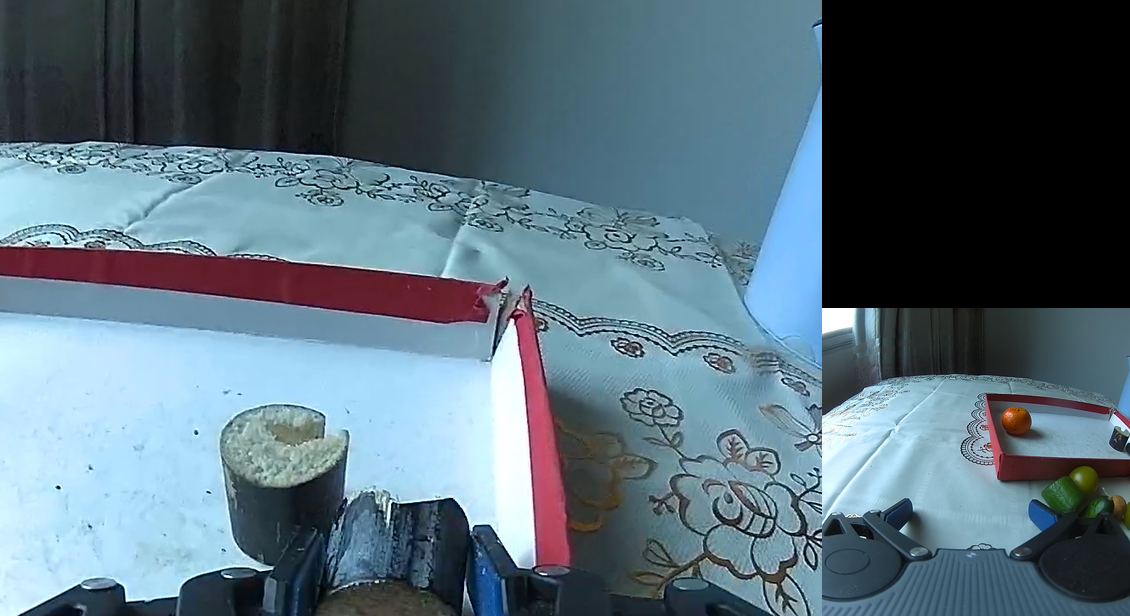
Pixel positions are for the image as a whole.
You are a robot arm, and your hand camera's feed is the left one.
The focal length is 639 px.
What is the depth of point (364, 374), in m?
0.255
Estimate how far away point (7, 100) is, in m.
0.661
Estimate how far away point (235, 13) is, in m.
0.976
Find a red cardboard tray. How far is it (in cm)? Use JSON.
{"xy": [532, 437], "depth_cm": 19.3}
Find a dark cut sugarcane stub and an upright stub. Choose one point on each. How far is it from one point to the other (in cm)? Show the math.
Dark cut sugarcane stub: pixel (389, 603), depth: about 10.8 cm
Upright stub: pixel (283, 484), depth: about 15.5 cm
Offset across the image: about 3.0 cm
Depth offset = 15.5 - 10.8 = 4.7 cm
Total distance = sqrt(offset across the image^2 + depth offset^2) = sqrt(3.0^2 + 4.7^2) = 5.6 cm
